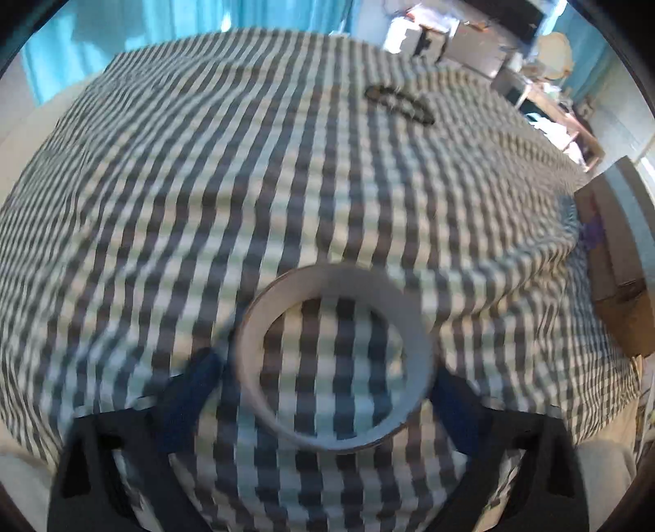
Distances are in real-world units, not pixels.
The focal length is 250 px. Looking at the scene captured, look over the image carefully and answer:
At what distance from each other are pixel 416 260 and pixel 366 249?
0.110 ft

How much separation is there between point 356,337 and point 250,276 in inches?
2.42

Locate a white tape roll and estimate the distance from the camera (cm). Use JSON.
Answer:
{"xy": [414, 327], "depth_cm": 11.3}

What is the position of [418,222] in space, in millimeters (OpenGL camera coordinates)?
(66, 38, -152)

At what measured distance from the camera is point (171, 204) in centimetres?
13.8

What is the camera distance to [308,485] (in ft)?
0.275

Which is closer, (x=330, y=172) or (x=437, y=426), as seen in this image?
(x=437, y=426)

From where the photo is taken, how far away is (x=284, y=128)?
0.575 feet

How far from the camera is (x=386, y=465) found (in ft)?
0.310

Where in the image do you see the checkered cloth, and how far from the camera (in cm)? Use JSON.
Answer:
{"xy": [205, 184], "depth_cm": 14.4}

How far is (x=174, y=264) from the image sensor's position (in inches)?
4.92

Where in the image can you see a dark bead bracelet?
[399,104]

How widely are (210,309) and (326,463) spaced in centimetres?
9.2

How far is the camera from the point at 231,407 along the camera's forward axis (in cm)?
9.7

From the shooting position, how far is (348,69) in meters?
0.224

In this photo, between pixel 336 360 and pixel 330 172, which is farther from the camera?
pixel 330 172

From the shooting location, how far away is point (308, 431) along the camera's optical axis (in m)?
0.101

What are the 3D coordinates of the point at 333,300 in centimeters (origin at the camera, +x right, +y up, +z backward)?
(0.8, -1.0, -12.9)

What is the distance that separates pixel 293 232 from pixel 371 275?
4.9 centimetres

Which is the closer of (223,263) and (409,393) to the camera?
(409,393)
